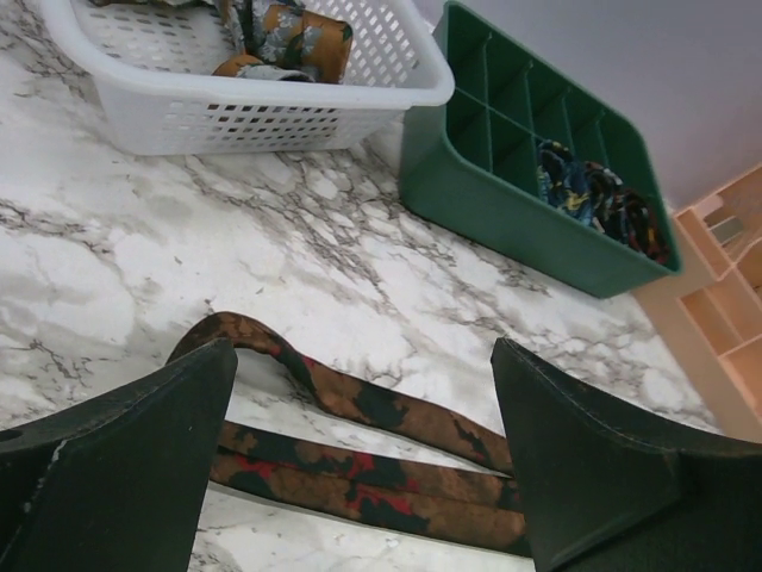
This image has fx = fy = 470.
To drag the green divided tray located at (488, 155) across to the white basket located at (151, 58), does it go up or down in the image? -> up
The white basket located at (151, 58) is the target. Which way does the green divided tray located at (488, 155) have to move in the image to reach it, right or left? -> left
